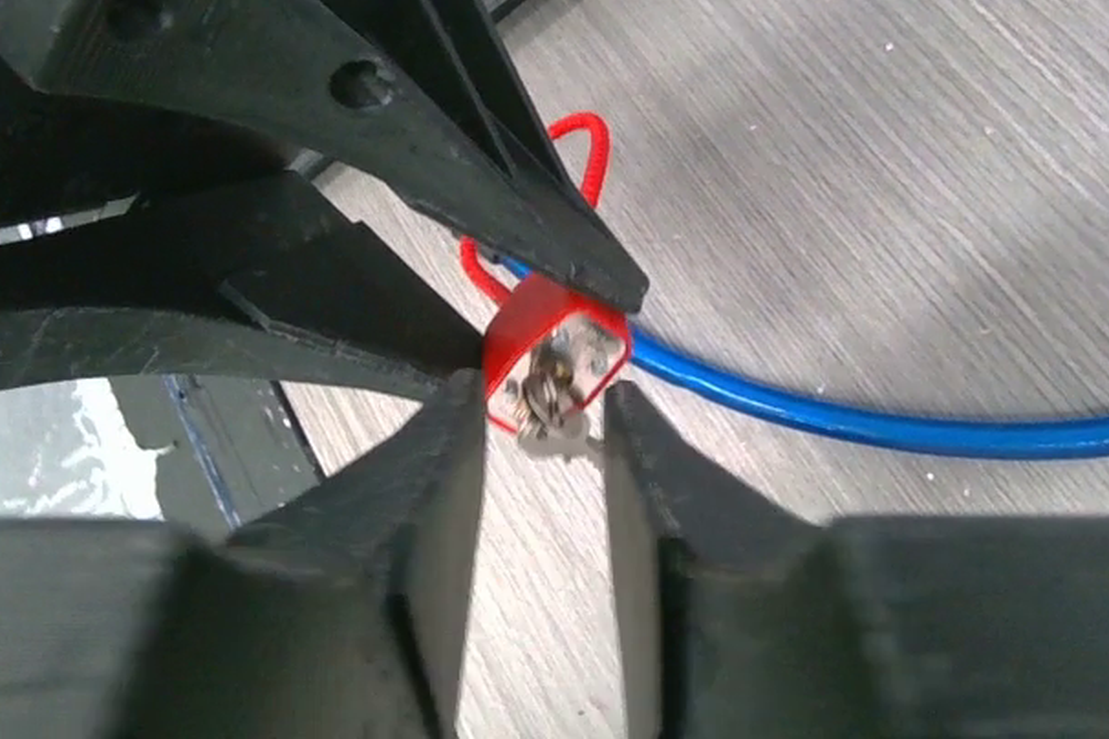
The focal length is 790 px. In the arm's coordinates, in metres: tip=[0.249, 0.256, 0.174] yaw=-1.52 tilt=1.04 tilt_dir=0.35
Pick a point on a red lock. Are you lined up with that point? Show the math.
Red lock: pixel (557, 335)
Where the gripper would land if lowered straight down: (564, 390)
Offset right in the image ≈ 0.001 m
Offset up in the image ≈ 0.011 m
Image right, in the arm's axes = (cos(yaw), sin(yaw)) = (cos(-1.52), sin(-1.52)) = (0.051, -0.999)
Image up, in the arm's axes = (-sin(yaw), cos(yaw)) = (0.999, 0.051)
Move = offset right × image right + offset up × image up = 0.001 × (0.051, -0.999) + 0.011 × (0.999, 0.051) = (0.011, 0.000) m
Goal = tip + move = (0.249, 0.256) + (0.011, 0.000) = (0.260, 0.256) m
Length of the move = √(0.011² + 0.000²) = 0.011 m
Lined up (within 0.02 m)? 0.011 < 0.02, so yes
